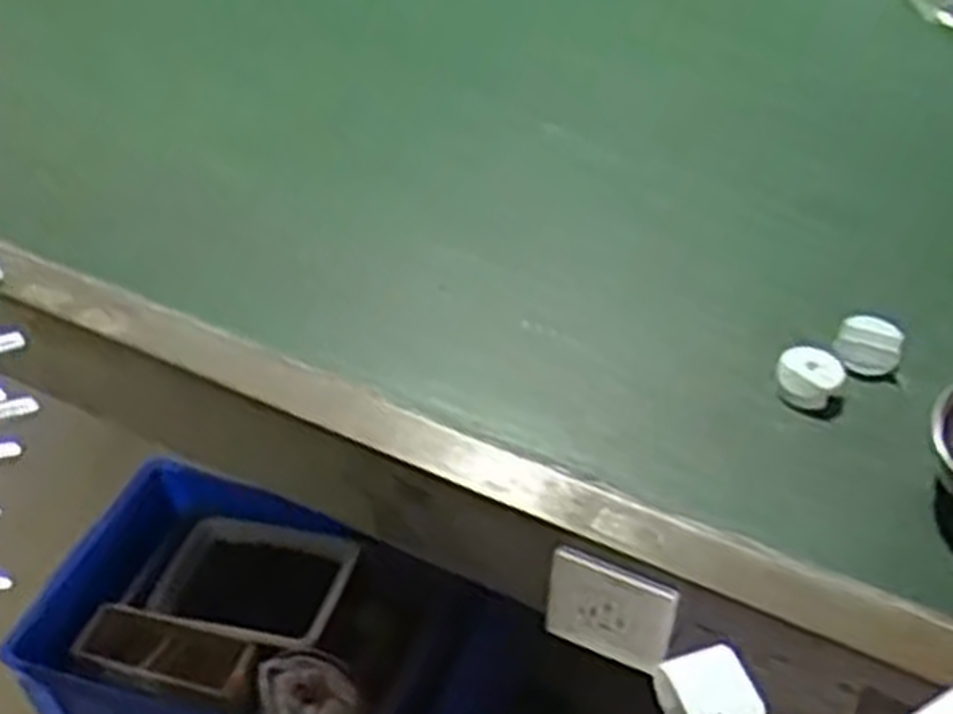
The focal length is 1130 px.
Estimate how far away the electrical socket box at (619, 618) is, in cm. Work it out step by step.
Edges: (548, 585), (672, 635)
Actual size ≈ 9.0 cm
Size in pixels = √((672 - 548)² + (635 - 585)²) = 134 px
Depth = focal length · actual size / size in pixels = 1130 · 9.0 / 134 = 75.9 cm
